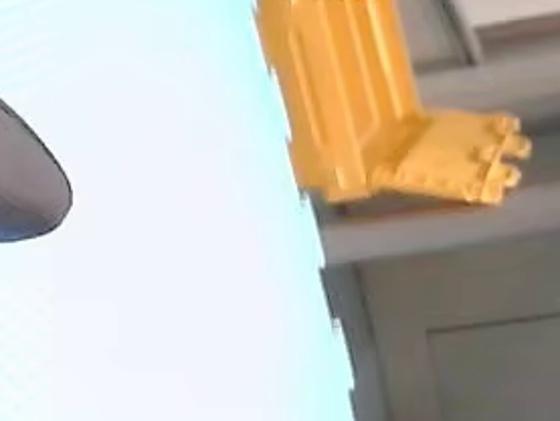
> Find the depth of the surface at (433, 106). Give it in cm. Tell me briefly.
In this image, the depth of the surface at (433, 106) is roughly 253.0 cm.
> Find the depth of the surface at (134, 389). Give it in cm. Tell me briefly.
In this image, the depth of the surface at (134, 389) is roughly 40.7 cm.
> Find the depth of the surface at (67, 110). Give it in cm. Tell me briefly.
In this image, the depth of the surface at (67, 110) is roughly 39.8 cm.
> Find the depth of the surface at (150, 399). Give it in cm. Tell me briefly.
In this image, the depth of the surface at (150, 399) is roughly 41.5 cm.
> Find the depth of the surface at (518, 199). Give it in cm. Tell me briefly.
In this image, the depth of the surface at (518, 199) is roughly 168.3 cm.
> Find the depth of the surface at (419, 308). Give it in cm. Tell me briefly.
In this image, the depth of the surface at (419, 308) is roughly 261.6 cm.
